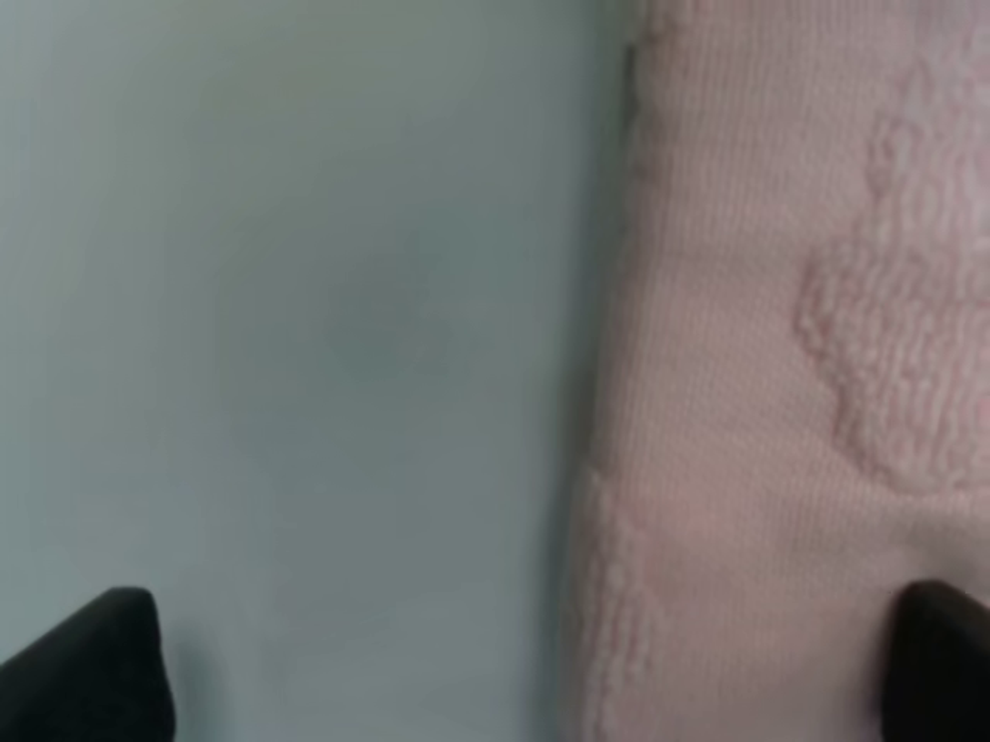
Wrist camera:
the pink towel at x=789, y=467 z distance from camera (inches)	4
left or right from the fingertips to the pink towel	right
